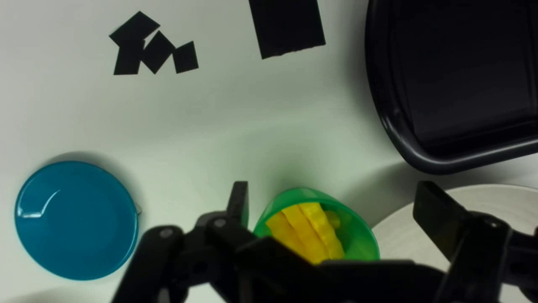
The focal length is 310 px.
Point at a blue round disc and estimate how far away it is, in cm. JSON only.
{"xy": [77, 221], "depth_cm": 24.8}
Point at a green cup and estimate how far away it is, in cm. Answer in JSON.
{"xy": [357, 229], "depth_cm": 20.0}
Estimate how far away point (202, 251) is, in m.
0.112
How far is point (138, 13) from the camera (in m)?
0.231
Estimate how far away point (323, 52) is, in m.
0.235
